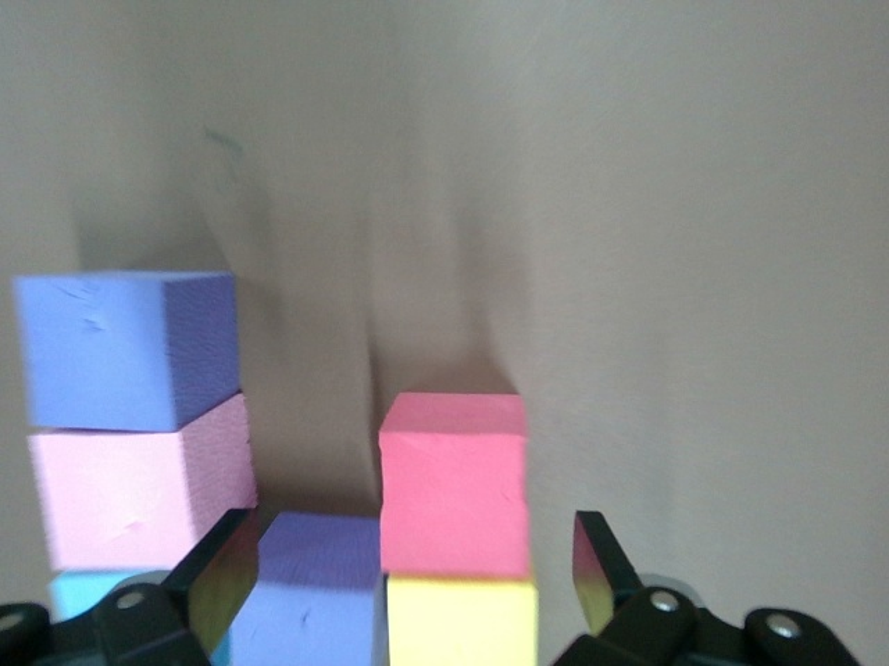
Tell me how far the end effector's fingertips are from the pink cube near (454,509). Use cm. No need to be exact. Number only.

4

